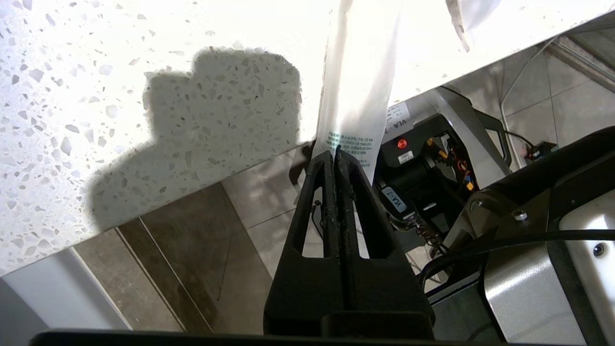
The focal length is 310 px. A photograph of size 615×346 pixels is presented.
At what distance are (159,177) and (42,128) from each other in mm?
53

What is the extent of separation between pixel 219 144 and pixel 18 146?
0.087 metres

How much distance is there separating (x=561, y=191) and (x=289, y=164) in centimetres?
90.5

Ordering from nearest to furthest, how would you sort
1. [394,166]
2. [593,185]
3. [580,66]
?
[593,185] < [394,166] < [580,66]

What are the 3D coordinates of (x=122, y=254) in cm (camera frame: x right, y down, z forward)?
(-25.7, 11.1, 42.7)

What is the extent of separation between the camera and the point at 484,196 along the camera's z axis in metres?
0.351

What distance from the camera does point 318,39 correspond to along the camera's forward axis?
144 millimetres

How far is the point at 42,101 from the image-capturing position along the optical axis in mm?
135

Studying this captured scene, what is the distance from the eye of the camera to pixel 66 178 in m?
0.145

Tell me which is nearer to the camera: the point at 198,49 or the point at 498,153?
the point at 198,49

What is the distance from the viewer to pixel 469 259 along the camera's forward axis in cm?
23.6

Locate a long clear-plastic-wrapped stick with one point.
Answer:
(358, 86)

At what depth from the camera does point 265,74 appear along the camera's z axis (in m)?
0.145

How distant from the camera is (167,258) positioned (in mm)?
518

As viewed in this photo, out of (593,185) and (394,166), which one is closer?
(593,185)

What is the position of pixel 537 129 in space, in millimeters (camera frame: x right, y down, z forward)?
(887, -175, 1203)

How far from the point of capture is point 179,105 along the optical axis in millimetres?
143

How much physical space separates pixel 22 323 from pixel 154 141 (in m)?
0.444
